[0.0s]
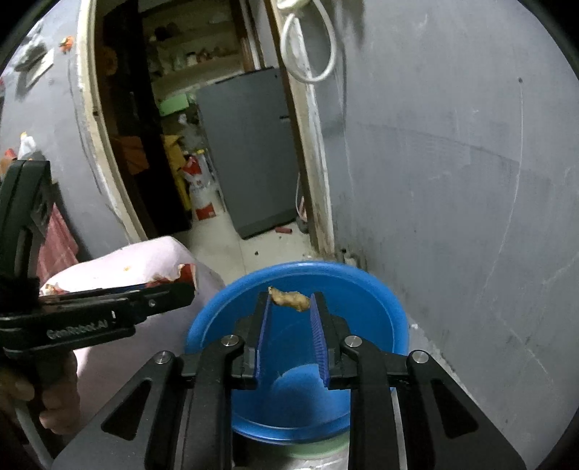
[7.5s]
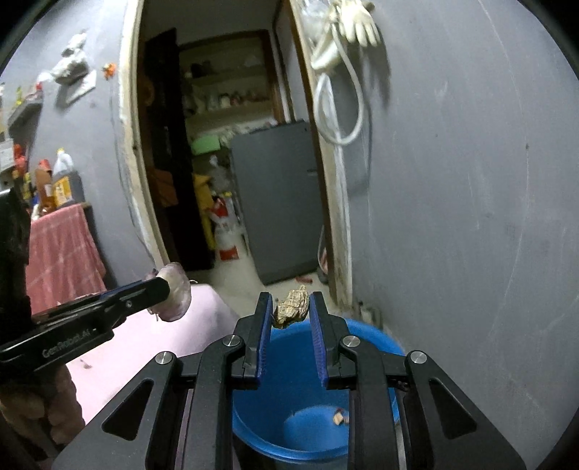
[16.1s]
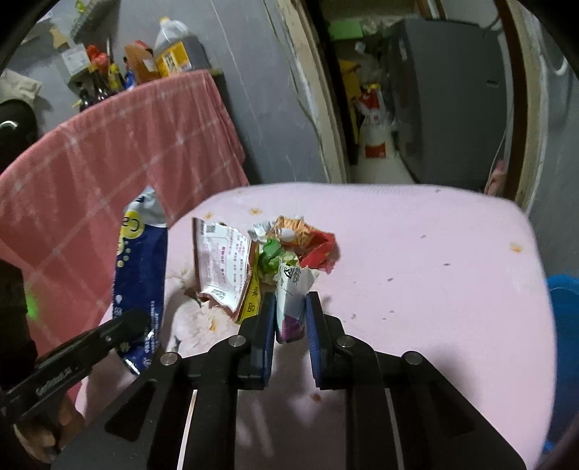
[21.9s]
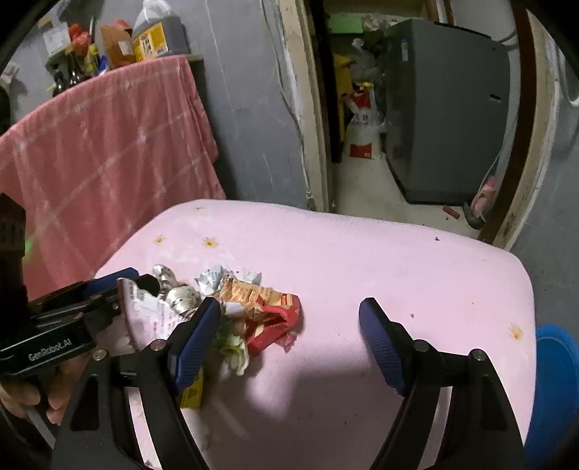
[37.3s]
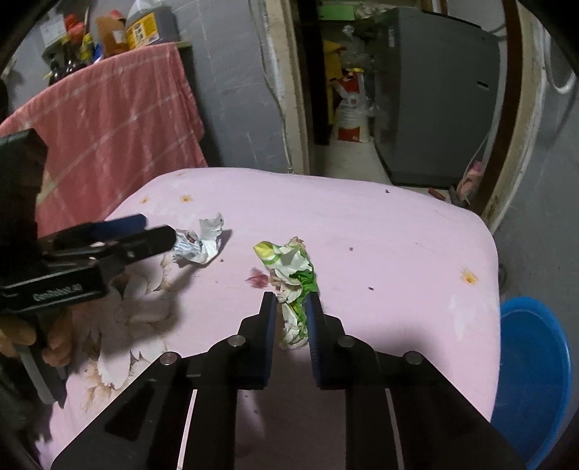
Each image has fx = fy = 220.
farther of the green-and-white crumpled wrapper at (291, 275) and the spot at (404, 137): the spot at (404, 137)
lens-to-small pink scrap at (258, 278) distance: 15cm
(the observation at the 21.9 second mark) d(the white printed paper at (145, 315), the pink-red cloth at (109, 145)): 29cm
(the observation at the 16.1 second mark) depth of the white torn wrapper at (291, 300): 11cm
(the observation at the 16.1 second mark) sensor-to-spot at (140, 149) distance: 29cm
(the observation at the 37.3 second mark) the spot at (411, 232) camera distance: 15cm
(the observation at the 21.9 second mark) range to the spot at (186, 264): 19cm
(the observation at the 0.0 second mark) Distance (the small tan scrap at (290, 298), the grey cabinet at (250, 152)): 100cm
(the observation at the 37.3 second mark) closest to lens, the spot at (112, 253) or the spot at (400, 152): the spot at (112, 253)
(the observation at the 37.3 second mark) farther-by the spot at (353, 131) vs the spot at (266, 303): 116cm
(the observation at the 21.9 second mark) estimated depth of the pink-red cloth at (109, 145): 23cm
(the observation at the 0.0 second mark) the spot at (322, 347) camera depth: 8cm
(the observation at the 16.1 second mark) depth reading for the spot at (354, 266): 16cm
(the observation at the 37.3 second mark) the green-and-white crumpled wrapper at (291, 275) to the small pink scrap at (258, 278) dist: 3cm
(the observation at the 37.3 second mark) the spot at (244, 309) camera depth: 14cm
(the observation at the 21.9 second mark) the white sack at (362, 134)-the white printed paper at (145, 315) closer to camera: the white printed paper
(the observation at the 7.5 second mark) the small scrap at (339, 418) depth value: 37cm
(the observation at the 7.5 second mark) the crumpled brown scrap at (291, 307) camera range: 12cm
